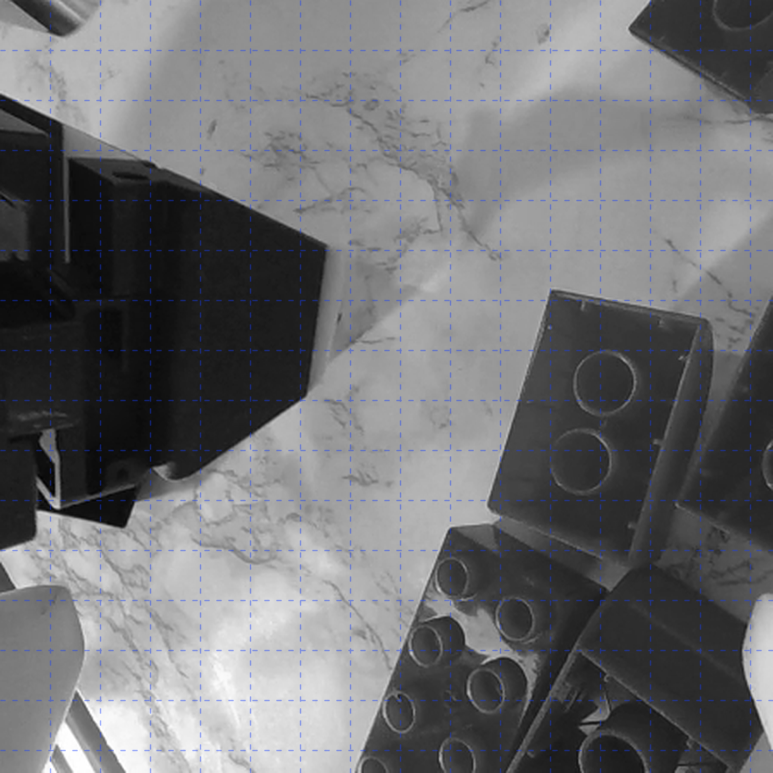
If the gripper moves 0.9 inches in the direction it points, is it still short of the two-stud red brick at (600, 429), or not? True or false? true
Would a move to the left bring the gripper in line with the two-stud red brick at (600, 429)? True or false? false
